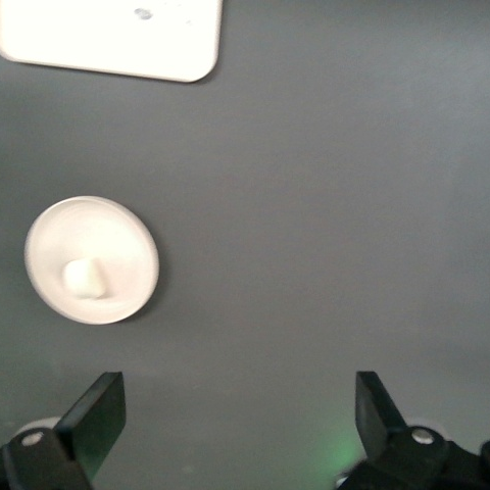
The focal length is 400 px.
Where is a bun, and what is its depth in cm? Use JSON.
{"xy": [83, 277], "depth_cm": 58.3}
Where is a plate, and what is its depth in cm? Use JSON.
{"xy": [130, 245], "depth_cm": 59.7}
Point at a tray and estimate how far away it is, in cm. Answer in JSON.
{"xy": [104, 37], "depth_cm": 53.3}
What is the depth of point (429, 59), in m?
0.525
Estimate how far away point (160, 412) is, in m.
0.674
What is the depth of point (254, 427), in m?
0.674
